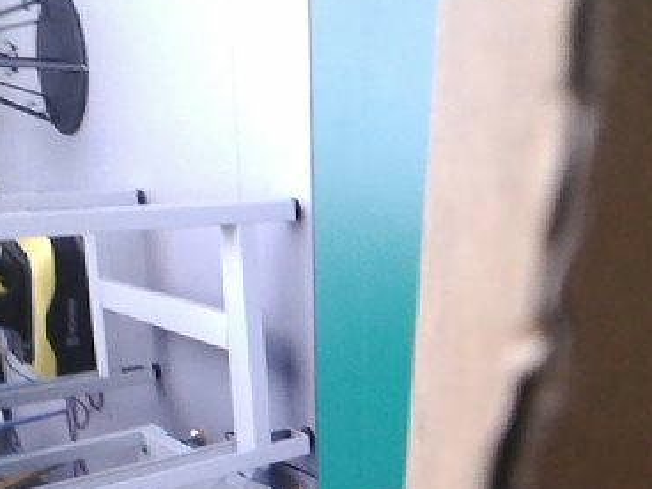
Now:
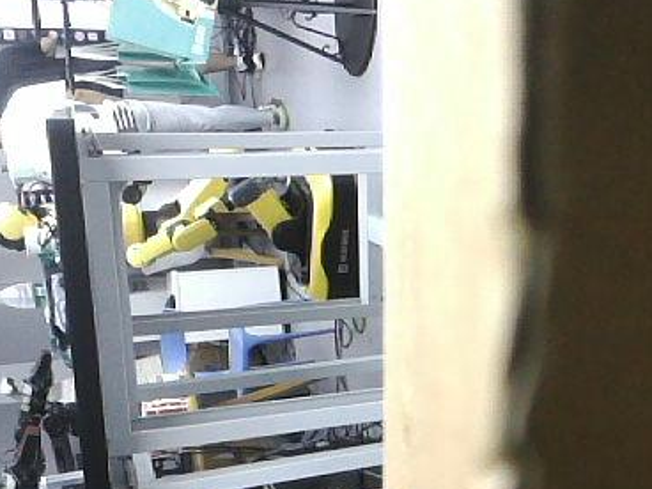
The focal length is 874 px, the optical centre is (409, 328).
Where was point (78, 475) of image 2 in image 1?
out of view
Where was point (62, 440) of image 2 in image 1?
out of view
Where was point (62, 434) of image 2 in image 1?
out of view
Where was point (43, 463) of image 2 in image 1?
out of view
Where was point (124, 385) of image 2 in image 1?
out of view
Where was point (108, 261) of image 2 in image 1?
out of view
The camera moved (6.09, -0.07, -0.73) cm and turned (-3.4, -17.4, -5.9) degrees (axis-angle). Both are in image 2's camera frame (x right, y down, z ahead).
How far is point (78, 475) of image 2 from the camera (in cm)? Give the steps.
In image 1: out of view, so can't triangulate
Estimated depth ≈ 200.6 cm
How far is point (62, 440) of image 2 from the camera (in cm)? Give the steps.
In image 1: out of view, so can't triangulate
Estimated depth ≈ 217.8 cm
